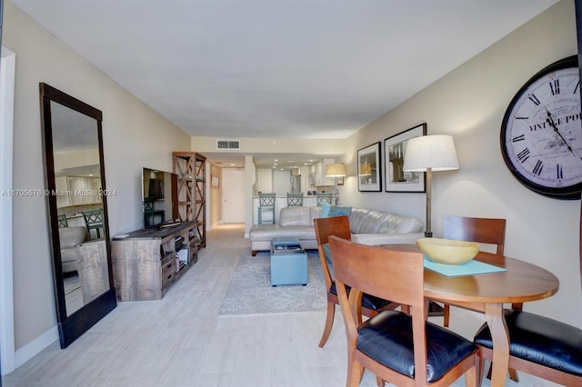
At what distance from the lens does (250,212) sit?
247 inches

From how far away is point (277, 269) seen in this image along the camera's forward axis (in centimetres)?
312

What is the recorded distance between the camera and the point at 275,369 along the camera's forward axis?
171cm

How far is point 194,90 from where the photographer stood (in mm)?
3115

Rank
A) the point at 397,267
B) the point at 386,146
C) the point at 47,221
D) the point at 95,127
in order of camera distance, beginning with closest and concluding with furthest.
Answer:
the point at 397,267
the point at 47,221
the point at 95,127
the point at 386,146

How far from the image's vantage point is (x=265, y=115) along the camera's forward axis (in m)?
4.18

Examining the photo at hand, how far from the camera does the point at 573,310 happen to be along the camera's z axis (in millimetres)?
1664

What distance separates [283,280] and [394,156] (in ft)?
7.70

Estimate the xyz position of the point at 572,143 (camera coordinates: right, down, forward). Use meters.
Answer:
(1.77, -0.32, 1.64)

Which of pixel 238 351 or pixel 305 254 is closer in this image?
pixel 238 351

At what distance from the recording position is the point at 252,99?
3430 mm

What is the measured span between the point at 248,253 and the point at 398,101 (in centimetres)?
344

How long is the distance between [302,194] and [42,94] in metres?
4.74

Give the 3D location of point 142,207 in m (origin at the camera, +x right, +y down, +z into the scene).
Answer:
(-1.93, 0.18, 3.38)

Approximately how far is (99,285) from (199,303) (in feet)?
3.02

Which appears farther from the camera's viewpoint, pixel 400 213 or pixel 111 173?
pixel 400 213

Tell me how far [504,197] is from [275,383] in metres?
2.20

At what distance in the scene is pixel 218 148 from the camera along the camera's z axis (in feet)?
19.2

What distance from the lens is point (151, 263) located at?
108 inches

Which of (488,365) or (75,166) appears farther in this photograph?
(75,166)

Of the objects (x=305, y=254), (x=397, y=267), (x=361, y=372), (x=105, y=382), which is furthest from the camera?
(x=305, y=254)

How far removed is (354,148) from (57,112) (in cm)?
473

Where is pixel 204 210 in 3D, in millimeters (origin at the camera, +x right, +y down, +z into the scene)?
(-1684, 326, 5059)
